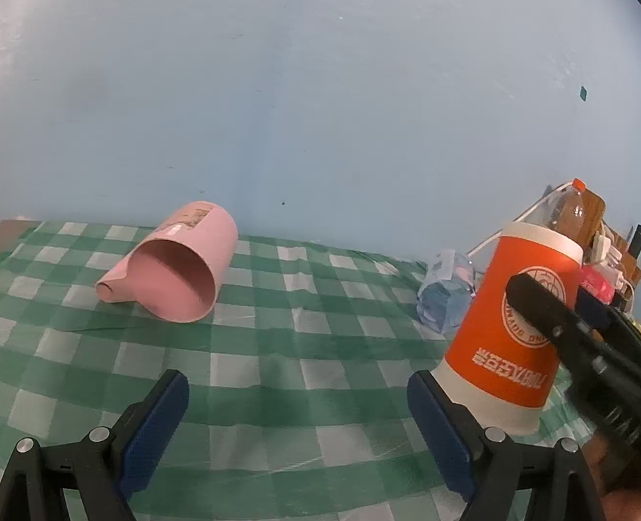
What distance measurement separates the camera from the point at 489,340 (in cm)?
13.6

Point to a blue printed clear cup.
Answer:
(443, 297)

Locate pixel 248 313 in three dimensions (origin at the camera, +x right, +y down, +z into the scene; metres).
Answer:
(-0.063, 0.046, 0.251)

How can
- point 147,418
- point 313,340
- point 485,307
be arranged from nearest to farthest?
1. point 147,418
2. point 485,307
3. point 313,340

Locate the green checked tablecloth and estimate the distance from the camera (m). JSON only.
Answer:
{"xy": [259, 398], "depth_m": 0.181}

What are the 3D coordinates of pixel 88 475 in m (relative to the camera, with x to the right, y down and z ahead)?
(-0.054, 0.049, 0.039)

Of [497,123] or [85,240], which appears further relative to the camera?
[497,123]

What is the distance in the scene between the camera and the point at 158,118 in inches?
10.79

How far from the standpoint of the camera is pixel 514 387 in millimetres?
121

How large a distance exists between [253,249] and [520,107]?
48.7cm

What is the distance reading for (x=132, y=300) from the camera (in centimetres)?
20.4

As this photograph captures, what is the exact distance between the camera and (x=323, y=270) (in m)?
0.353

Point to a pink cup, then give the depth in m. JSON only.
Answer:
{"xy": [181, 268], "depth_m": 0.234}

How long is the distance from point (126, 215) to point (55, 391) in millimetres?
257

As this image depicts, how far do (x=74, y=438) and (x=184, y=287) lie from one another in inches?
5.90

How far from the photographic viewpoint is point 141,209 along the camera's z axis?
12.69 inches

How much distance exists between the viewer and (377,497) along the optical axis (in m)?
0.137

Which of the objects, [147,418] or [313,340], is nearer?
[147,418]

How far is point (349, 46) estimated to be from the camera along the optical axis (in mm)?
284

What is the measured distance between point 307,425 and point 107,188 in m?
0.348
